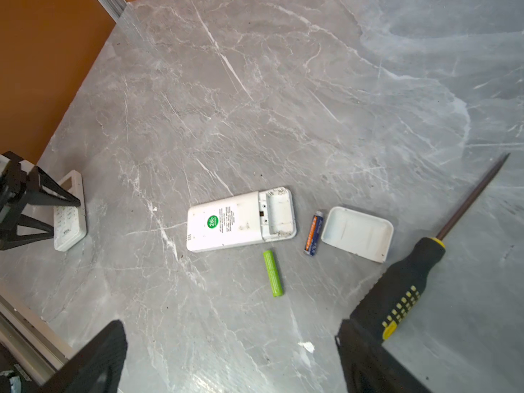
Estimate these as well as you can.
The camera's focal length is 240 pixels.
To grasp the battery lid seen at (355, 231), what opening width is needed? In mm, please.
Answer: about 37 mm
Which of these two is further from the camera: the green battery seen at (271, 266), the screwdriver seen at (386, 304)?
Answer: the green battery
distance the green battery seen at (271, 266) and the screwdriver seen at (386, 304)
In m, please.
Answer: about 0.101 m
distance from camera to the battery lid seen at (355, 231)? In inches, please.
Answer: about 9.1 in
